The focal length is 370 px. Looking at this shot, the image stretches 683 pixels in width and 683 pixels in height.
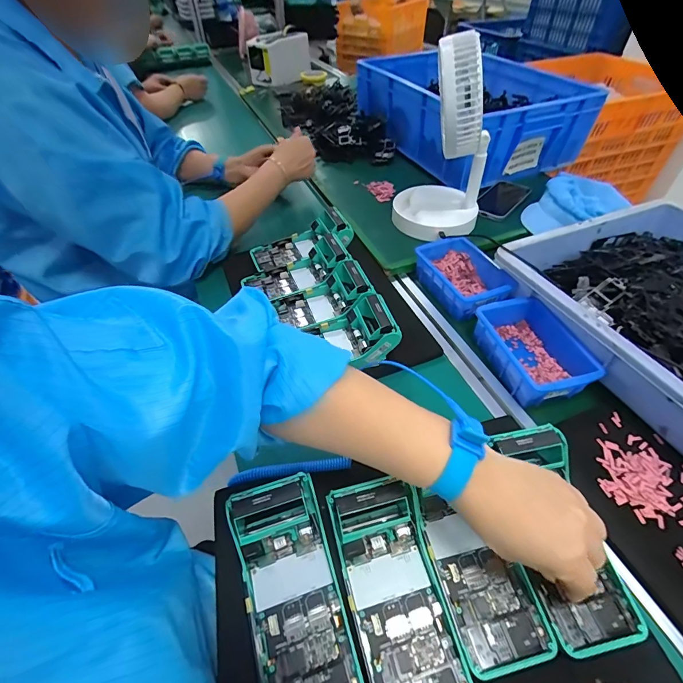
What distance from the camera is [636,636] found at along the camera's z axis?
287 millimetres

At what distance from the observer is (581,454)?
400 mm

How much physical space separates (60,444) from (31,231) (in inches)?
21.22

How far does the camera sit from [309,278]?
0.599 m

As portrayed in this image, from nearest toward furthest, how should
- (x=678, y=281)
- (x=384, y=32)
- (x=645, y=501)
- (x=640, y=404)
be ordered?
(x=645, y=501) < (x=640, y=404) < (x=678, y=281) < (x=384, y=32)

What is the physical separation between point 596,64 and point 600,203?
2.754 ft

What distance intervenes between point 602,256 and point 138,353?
0.634 meters

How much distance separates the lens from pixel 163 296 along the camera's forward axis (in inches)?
9.48

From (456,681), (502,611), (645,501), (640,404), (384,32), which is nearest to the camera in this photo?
(456,681)

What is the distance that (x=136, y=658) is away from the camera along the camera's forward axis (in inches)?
7.00

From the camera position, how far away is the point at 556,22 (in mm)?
1264

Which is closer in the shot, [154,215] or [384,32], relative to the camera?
[154,215]

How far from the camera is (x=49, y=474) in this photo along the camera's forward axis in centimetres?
15.7

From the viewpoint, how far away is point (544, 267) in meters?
0.586

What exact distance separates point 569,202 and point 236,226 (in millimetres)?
606

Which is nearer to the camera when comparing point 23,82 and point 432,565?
point 432,565

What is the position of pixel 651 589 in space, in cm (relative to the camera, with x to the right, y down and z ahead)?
(27.5, 22.0, 32.5)

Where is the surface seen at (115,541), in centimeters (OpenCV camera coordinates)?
(-13.7, 12.1, 22.2)

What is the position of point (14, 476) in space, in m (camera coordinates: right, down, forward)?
(-0.138, 0.057, 0.154)

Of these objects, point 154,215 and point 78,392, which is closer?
point 78,392

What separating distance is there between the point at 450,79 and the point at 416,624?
1.976 ft

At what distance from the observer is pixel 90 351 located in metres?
0.199

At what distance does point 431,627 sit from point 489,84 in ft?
3.616
